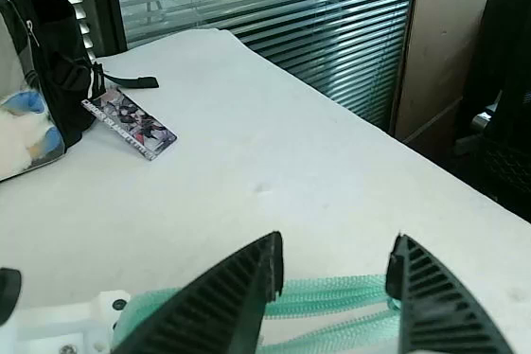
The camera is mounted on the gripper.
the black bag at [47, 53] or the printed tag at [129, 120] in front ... black bag
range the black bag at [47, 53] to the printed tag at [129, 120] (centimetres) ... 10.1
